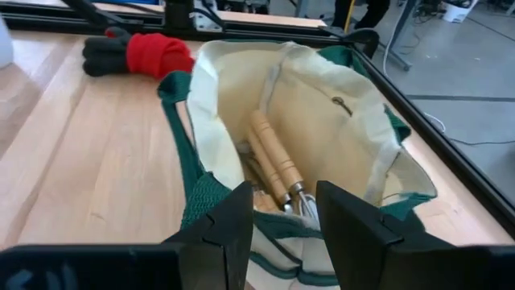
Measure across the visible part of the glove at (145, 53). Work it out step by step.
Real size ≈ 14.8 cm
Edges: (83, 50), (189, 56)
Size in pixels = √((189 − 83)² + (56 − 50)²) = 106 px
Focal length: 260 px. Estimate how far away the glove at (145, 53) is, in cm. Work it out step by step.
Distance from the camera = focal length × real size ÷ size in pixels = 260 × 14.8 ÷ 106 = 36.3 cm
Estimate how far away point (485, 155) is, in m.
1.86
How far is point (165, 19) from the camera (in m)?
0.49
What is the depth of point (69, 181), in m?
0.26
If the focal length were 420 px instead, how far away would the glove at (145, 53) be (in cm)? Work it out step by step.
Distance from the camera = focal length × real size ÷ size in pixels = 420 × 14.8 ÷ 106 = 58.6 cm
